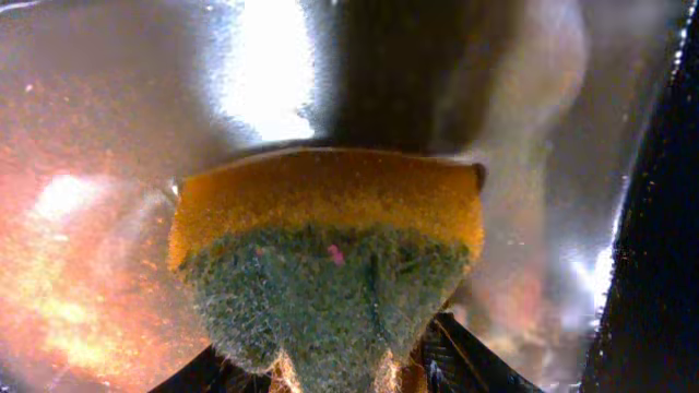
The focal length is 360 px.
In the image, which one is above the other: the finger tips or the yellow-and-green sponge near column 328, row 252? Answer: the yellow-and-green sponge near column 328, row 252
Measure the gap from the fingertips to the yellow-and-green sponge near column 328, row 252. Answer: 0.045 metres
